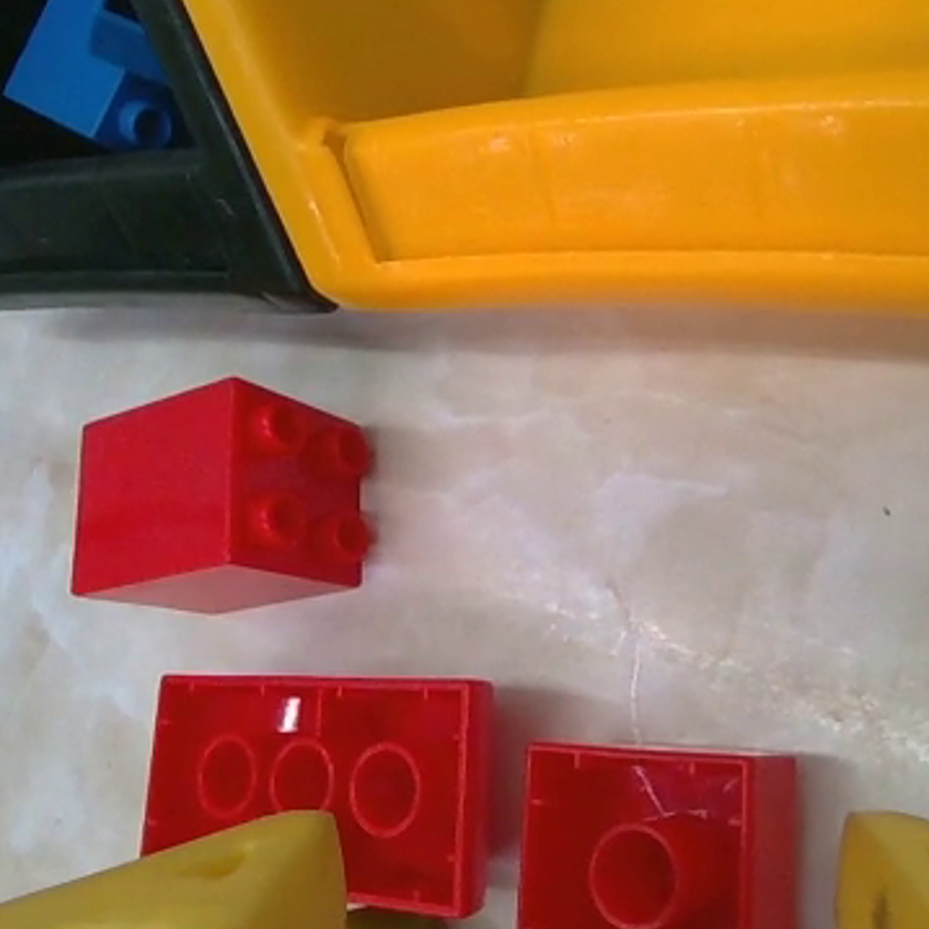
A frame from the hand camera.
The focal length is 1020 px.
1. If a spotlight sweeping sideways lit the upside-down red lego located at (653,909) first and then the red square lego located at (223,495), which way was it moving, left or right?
left
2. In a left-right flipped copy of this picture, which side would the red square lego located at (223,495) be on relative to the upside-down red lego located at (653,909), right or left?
right
